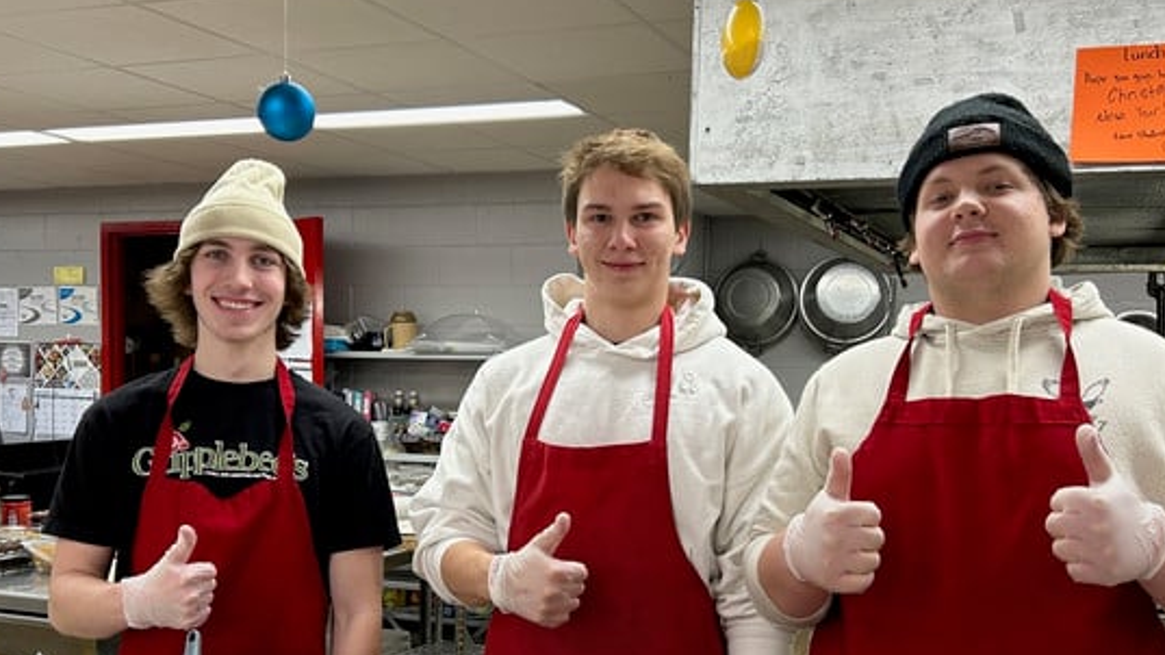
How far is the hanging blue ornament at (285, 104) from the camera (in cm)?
257.6
